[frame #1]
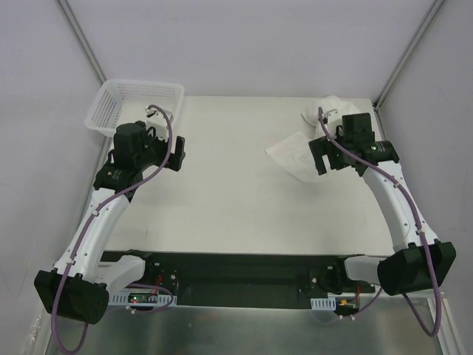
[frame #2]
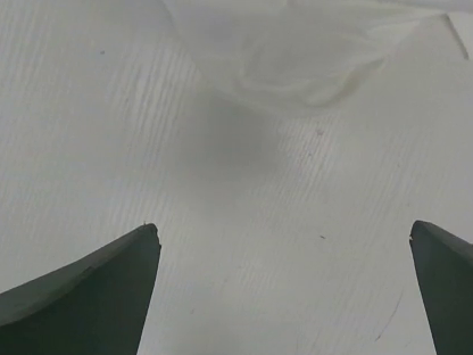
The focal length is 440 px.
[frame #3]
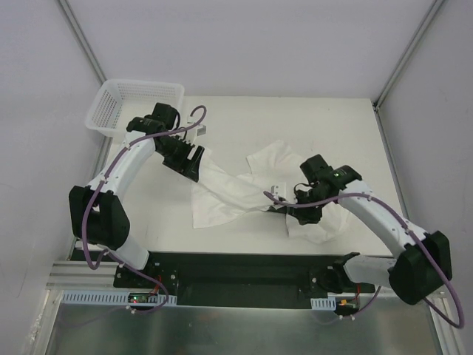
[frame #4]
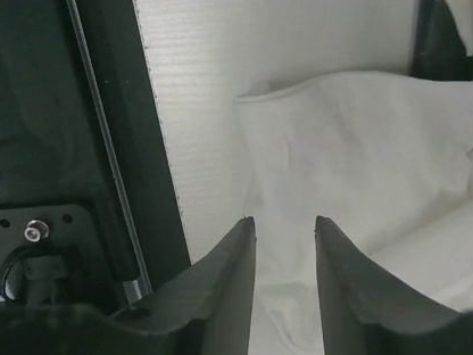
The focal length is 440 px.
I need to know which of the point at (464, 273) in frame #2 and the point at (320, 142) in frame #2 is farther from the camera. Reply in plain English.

Between the point at (464, 273) in frame #2 and the point at (320, 142) in frame #2, the one lying at greater depth is the point at (320, 142) in frame #2.

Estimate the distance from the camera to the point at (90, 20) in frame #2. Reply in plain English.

The camera's distance to the point at (90, 20) in frame #2 comes out to 315 mm.

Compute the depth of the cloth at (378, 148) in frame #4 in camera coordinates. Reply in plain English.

The picture puts the cloth at (378, 148) in frame #4 at a depth of 236 mm.

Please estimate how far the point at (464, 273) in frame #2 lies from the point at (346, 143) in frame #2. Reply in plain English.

The point at (464, 273) in frame #2 and the point at (346, 143) in frame #2 are 247 mm apart.

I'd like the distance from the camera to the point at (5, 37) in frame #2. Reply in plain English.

Along the camera's viewing axis, the point at (5, 37) in frame #2 is 317 mm out.

